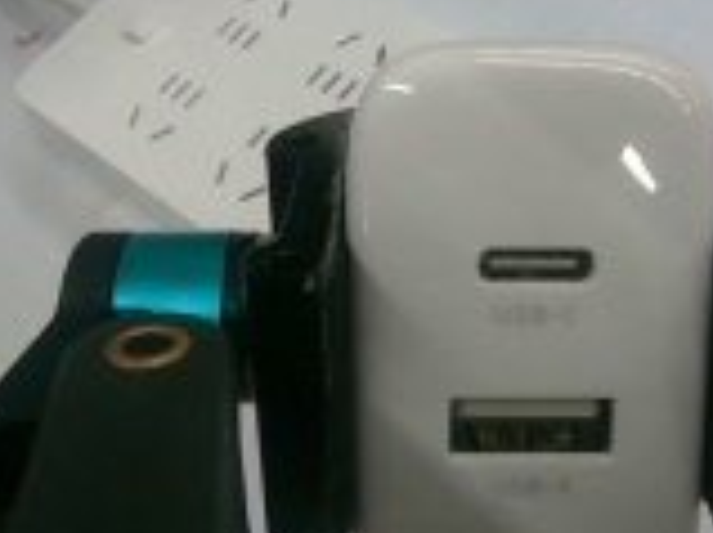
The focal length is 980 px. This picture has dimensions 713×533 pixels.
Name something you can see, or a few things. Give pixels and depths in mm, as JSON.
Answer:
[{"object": "strip", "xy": [204, 78], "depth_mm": 295}, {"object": "white USB charger", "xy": [535, 333], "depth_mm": 92}]

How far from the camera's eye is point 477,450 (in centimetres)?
9.5

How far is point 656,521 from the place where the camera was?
9.5cm

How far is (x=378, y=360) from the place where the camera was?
0.310 feet

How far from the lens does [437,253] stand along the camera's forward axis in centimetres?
9.2

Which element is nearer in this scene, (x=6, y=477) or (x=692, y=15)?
(x=6, y=477)

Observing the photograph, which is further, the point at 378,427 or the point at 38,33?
the point at 38,33

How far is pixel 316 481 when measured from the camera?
9.2 cm

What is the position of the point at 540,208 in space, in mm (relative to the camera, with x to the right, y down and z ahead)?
(17, -5, 90)

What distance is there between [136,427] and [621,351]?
4.7cm

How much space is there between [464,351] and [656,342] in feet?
0.06

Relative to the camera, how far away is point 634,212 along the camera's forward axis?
9.0 cm

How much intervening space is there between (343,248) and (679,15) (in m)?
0.23

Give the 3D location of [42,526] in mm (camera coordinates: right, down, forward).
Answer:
(-19, 16, 60)

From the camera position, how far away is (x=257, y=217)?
25.9cm

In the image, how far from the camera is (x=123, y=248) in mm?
96

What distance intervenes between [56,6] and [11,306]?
139 mm
